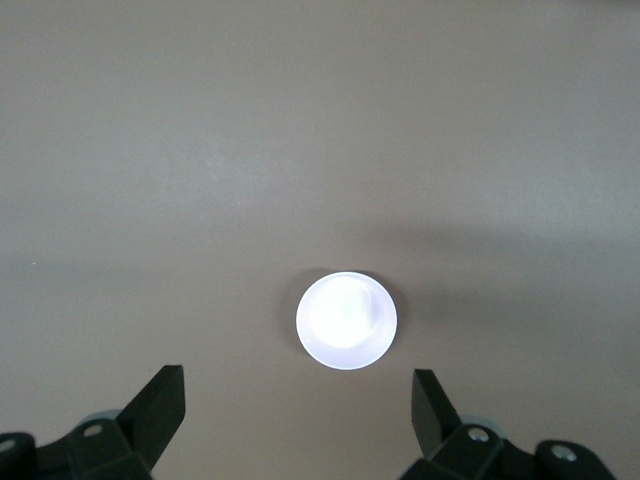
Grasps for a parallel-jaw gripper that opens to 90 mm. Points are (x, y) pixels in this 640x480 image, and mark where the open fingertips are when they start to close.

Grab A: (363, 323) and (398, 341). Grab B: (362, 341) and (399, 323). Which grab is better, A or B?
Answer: A

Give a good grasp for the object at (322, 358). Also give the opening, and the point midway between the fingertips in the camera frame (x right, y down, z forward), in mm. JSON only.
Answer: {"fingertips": [[370, 314], [402, 310]], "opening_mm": 40, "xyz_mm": [79, 86, 485]}

